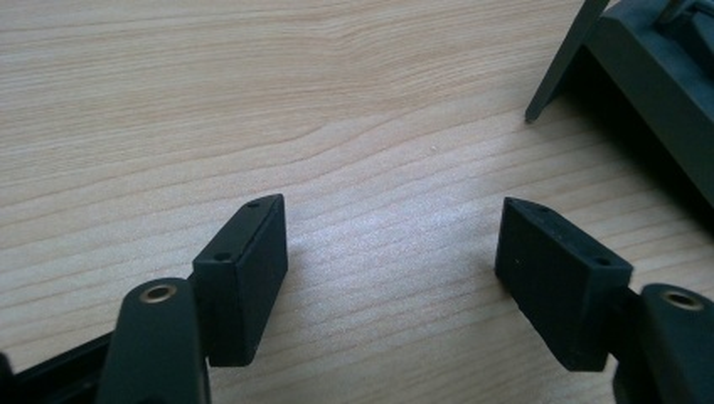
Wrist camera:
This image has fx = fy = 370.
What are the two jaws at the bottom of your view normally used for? Gripping and holding objects
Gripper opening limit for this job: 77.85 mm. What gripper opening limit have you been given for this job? 77.85 mm
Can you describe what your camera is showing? I see my two dark gripper fingers open over a pale wood-grain surface, with part of a dark angular object at the upper right.
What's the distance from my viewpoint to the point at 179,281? 6.7 cm
